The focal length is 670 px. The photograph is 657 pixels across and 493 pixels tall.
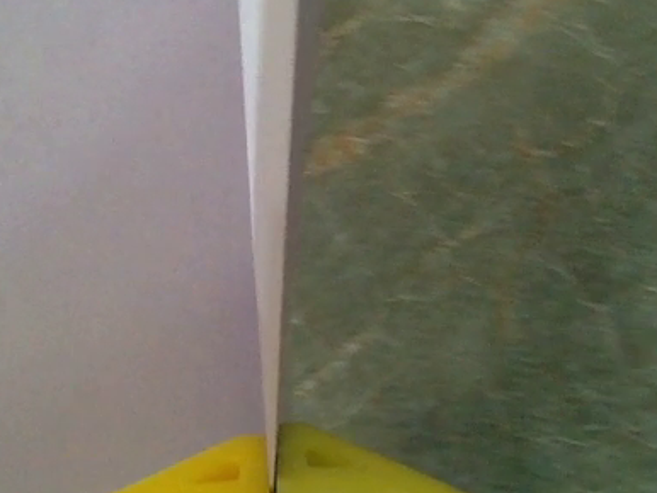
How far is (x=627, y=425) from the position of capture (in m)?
0.126

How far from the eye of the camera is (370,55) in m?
0.171

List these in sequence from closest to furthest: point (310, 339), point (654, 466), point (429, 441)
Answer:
point (654, 466), point (429, 441), point (310, 339)

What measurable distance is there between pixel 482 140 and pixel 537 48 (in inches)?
0.87

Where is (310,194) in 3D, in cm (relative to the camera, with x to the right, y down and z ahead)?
(-0.5, -1.4, 17.8)

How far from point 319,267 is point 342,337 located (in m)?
0.019

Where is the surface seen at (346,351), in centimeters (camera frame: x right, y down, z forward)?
(0.4, 2.5, 16.6)

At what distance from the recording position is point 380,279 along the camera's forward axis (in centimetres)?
16.2

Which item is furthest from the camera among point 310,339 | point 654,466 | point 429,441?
point 310,339

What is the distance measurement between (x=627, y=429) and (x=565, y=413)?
0.011 metres

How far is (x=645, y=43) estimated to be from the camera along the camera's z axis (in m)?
0.131

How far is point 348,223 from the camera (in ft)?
0.555

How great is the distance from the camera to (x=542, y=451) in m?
0.135

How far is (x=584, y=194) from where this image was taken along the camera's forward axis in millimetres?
135

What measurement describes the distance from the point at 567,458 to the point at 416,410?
0.033 m

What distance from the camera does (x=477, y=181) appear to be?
0.149m

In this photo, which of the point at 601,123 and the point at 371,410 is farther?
the point at 371,410

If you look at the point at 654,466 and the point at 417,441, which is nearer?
the point at 654,466

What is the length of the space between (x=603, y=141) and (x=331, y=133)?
0.068 m

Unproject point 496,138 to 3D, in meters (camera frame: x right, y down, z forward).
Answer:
(0.036, -0.024, 0.148)

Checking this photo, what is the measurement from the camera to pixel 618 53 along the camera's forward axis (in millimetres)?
133

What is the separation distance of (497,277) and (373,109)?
0.053 meters

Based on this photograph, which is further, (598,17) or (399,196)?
(399,196)
